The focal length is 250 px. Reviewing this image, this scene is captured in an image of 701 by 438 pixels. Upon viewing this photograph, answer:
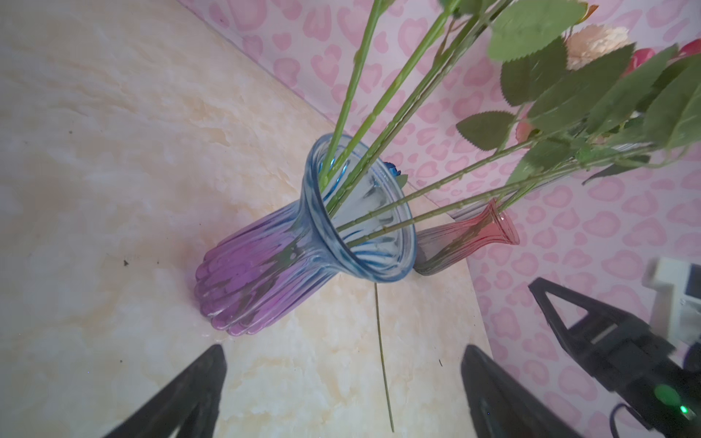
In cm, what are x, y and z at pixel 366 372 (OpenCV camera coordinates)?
(3.8, 22.4, 38.1)

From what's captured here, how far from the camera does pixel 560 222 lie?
0.749 meters

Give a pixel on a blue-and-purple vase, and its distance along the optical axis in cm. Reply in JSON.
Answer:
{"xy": [303, 246], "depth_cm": 16.3}

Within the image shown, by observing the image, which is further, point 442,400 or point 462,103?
point 462,103

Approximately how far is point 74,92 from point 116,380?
28.1 cm

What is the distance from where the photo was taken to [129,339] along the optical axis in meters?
0.219

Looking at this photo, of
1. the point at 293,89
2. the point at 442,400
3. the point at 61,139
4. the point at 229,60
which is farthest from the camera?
the point at 293,89

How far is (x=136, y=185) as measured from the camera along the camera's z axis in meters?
0.270

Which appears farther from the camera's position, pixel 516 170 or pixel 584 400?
pixel 584 400

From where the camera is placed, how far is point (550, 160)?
193mm

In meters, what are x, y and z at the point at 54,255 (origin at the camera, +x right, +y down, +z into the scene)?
(-0.245, 0.029, 0.208)

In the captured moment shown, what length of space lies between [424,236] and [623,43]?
401 mm

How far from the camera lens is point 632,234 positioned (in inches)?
24.90

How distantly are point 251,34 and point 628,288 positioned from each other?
3.395ft

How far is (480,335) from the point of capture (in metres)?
0.708

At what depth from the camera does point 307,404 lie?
0.303 m

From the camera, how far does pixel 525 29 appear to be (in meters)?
0.145

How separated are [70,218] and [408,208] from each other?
302mm
